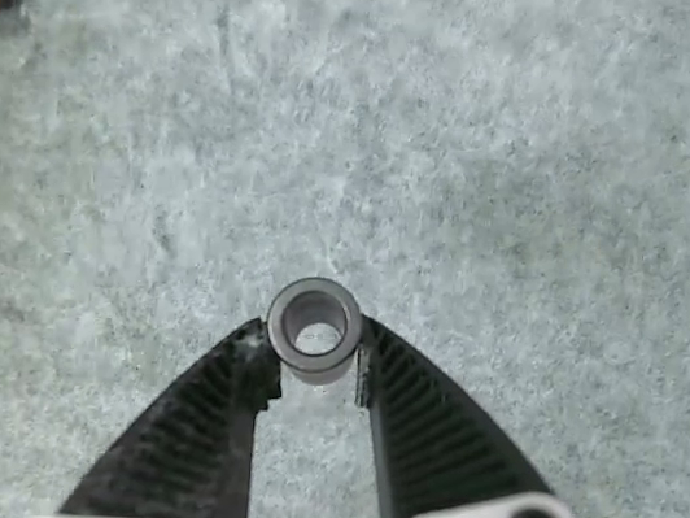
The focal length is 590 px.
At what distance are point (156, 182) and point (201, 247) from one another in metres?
0.03

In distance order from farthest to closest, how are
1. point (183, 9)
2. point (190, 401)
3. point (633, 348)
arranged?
point (633, 348), point (183, 9), point (190, 401)

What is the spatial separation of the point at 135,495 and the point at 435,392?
53 millimetres

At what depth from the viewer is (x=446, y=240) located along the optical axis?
0.718ft

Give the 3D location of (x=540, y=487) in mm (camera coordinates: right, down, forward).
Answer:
(28, 33, 85)

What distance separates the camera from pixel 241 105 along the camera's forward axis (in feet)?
0.66

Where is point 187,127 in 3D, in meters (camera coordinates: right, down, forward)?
(-0.053, -0.045, 0.201)

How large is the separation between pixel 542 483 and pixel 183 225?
0.503ft

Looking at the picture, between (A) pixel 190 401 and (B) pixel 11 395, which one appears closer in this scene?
(A) pixel 190 401

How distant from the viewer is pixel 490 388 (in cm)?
22.9

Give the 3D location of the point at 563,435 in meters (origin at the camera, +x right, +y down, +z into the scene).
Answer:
(0.087, 0.071, 0.234)

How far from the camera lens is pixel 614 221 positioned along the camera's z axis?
225mm

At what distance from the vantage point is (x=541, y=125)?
21.7 cm

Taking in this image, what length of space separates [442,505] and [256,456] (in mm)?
148

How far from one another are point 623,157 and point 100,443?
0.22 meters

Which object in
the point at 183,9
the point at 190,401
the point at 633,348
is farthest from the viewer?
the point at 633,348

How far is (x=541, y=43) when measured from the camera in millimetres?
213

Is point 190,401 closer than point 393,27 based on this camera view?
Yes

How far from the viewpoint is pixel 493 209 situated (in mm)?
219

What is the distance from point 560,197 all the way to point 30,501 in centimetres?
22.3

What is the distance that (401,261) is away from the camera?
21.8 cm

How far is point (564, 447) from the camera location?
23.5 cm
